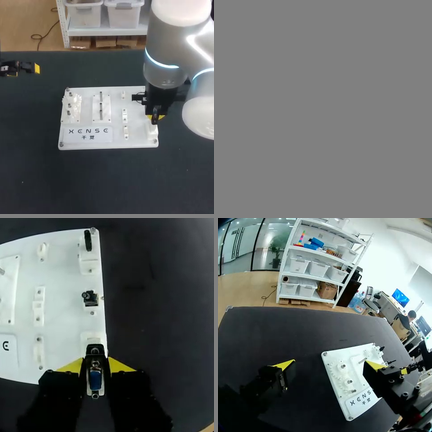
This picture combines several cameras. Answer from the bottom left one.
The additional distance from the camera to pixel [79, 248], beyond the multi-pin plug at [94, 378], is 0.074m.
Of pixel [41, 300] and pixel [132, 218], the more distant from the viewpoint is pixel [132, 218].
From pixel [100, 300] to the multi-pin plug at [94, 378] it is 0.118m.
In this image, the depth of pixel [3, 354] is roughly 0.171m.
Pixel [124, 246] lies at roughly 0.205m from the camera.
Pixel [124, 246] and pixel [41, 300] are 0.161m apart.
Measured from the camera, pixel [100, 300] is 0.188m away.
Measured from the camera, pixel [9, 382] is 0.176m away.
